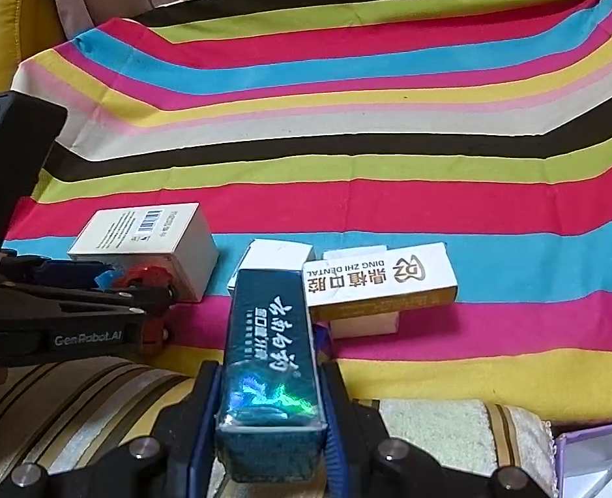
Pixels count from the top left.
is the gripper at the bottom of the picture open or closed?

it's closed around something it's holding.

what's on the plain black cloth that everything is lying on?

the cloth isn't plain black, it has colorful stripes

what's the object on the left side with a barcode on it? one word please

box

Quick one: depth of the surface at (194, 480)? Tell me briefly.

Roughly 68 mm from the viewpoint.

